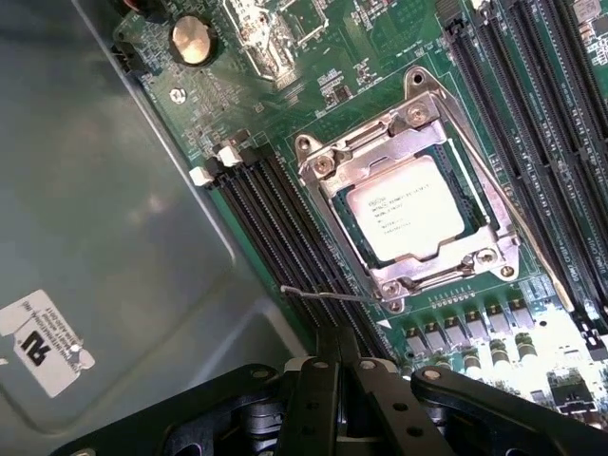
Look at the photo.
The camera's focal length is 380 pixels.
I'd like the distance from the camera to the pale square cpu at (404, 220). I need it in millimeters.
Roughly 167 millimetres.
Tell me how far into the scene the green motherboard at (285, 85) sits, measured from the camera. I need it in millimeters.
Roughly 168 millimetres.
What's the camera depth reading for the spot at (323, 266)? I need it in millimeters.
Roughly 195 millimetres.
